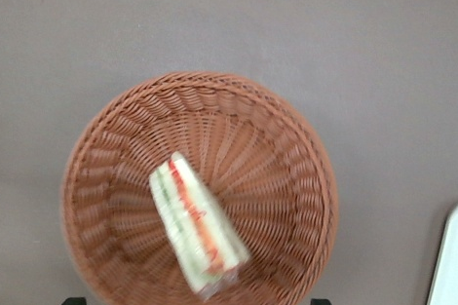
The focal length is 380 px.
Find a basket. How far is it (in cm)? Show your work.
Location: (110, 139)
Opposite edges: (103, 109), (296, 302)
Apparent span = sqrt((296 - 103)^2 + (302 - 109)^2) = 273 px
True span ≈ 28.9 cm
Distance from the camera = focal length * true span / apparent span = 380 * 28.9 / 273 = 40.2 cm
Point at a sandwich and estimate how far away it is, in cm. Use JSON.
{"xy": [195, 223], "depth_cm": 35.7}
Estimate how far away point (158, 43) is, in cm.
42.5
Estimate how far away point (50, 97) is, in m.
0.433
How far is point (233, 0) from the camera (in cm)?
41.8
